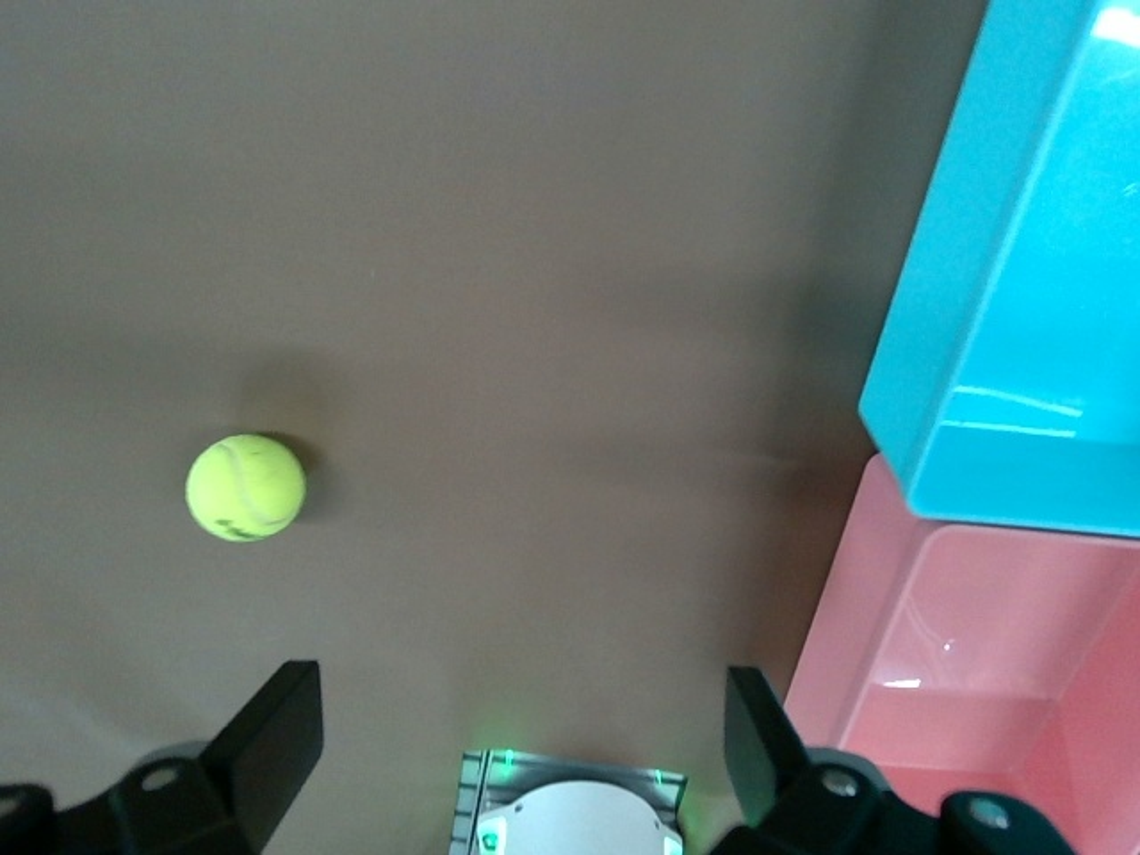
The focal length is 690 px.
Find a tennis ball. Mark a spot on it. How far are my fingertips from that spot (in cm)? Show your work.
Where the fingertips would meet: pixel (528, 681), depth: about 16.4 cm
Tennis ball: pixel (246, 480), depth: about 39.7 cm
Ahead = object depth - fingertip depth = 39.7 - 16.4 = 23.3 cm
Right of the fingertips: about -17.9 cm
Down from the fingertips: about -3.1 cm
Distance = sqrt(ahead^2 + right^2 + down^2) = sqrt(23.3^2 + (-17.9)^2 + (-3.1)^2) = 29.5 cm
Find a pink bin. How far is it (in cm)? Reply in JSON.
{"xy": [971, 658], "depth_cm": 52.4}
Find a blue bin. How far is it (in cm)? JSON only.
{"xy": [1000, 408], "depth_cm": 43.8}
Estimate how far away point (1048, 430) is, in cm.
44.5
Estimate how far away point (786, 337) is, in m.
0.419
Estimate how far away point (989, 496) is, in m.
0.384
